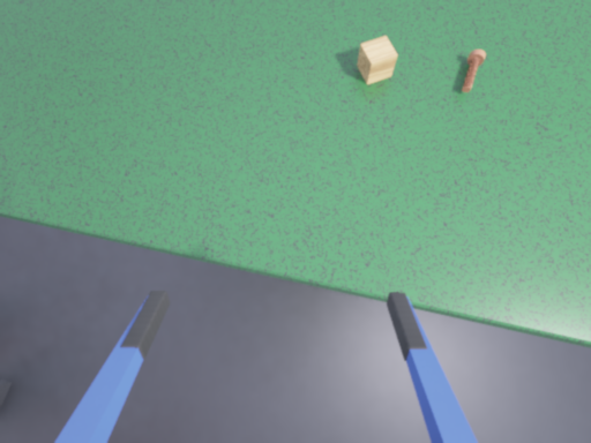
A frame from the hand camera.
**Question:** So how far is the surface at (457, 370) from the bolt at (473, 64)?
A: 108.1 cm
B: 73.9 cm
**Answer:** A

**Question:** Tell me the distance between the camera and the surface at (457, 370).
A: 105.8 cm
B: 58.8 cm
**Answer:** A

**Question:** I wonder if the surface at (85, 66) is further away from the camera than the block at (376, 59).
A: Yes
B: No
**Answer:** A

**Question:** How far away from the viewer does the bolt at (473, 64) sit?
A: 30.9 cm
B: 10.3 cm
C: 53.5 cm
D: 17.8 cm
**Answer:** A

